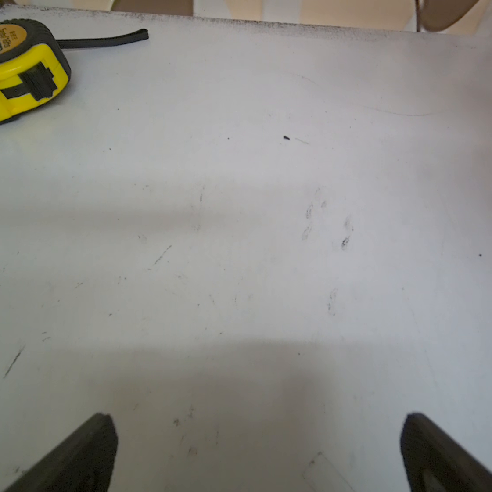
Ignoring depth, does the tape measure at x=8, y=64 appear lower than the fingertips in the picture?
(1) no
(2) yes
1

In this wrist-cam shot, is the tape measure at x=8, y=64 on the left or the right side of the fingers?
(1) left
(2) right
1

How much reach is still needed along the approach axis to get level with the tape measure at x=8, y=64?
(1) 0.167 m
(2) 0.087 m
1

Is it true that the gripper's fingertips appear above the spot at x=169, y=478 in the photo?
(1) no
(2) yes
2

